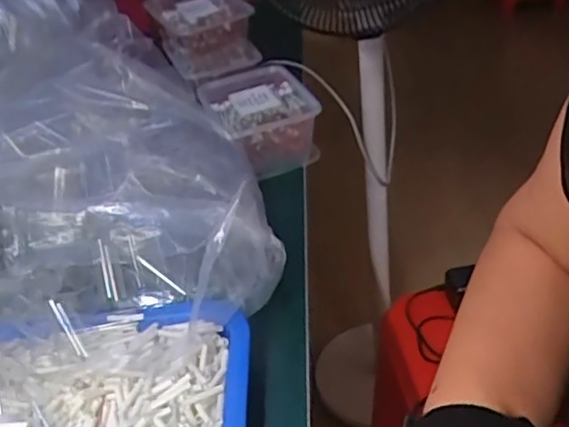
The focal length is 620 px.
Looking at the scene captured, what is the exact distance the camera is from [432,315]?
2.758 feet

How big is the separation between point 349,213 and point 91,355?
3.992 ft

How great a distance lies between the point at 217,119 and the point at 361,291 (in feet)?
4.027

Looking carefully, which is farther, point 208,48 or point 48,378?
point 208,48

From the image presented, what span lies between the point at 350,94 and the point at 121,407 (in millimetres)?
1130

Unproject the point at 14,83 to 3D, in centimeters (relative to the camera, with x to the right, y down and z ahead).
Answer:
(-37.4, -17.9, 86.1)

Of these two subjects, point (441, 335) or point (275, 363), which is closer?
point (275, 363)

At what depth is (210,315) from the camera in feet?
1.609

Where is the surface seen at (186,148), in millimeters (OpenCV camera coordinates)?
(-92, -61, 585)

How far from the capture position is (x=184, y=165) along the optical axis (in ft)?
1.804

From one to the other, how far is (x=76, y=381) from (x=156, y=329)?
0.072 meters

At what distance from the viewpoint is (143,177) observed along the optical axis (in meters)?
0.522

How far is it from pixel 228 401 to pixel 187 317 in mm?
89

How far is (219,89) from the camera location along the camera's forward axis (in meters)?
0.746

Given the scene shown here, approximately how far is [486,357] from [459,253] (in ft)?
5.957

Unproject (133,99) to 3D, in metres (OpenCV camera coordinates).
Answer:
(-0.145, -0.110, 0.601)

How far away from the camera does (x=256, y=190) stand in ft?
1.972

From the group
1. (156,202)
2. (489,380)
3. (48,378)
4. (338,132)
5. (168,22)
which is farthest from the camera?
(338,132)

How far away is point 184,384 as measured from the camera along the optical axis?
43.5 cm

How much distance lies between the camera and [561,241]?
371 millimetres

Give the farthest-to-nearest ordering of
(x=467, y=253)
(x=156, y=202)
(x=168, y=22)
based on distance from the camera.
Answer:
(x=467, y=253), (x=168, y=22), (x=156, y=202)

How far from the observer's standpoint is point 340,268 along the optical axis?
1730mm

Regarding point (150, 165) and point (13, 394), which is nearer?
point (13, 394)
